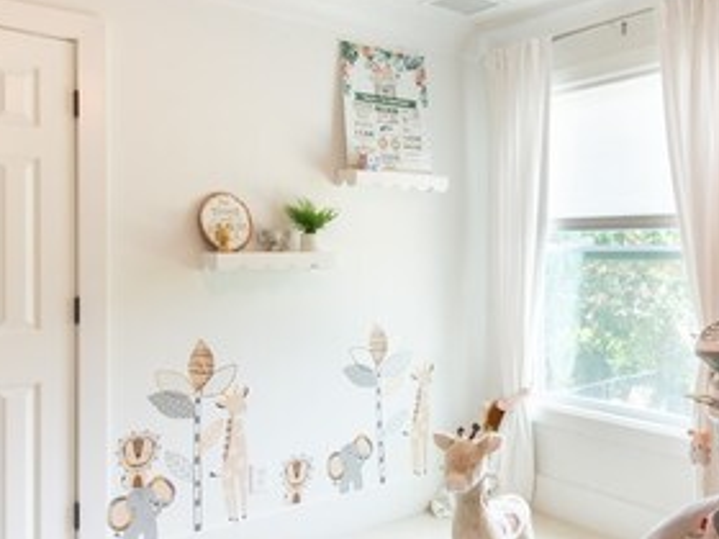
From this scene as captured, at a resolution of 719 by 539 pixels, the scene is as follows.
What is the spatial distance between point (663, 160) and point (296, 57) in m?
1.69

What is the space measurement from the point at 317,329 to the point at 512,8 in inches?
70.6

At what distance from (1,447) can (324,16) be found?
2129mm

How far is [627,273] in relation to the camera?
317 centimetres

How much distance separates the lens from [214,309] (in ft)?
10.4

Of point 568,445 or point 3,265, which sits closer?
point 3,265

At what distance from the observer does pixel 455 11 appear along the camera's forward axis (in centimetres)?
354

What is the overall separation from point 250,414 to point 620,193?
1898 mm

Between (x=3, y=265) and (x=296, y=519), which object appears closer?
(x=3, y=265)

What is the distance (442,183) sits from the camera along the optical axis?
11.7 feet

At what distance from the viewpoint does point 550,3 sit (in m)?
3.29

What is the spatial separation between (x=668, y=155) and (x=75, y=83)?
227cm

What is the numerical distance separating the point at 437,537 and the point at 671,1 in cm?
256

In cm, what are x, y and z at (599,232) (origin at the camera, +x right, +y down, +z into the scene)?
(115, -18, 328)

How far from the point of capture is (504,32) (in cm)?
366

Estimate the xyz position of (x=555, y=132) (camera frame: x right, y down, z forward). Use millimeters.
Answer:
(984, -682, 3453)

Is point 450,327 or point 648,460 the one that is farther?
point 450,327

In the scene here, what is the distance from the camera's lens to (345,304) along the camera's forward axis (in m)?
3.48

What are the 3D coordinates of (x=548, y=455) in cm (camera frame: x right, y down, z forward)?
(96, 94, 351)

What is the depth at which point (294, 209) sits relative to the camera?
3.26 metres

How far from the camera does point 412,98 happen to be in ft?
11.8
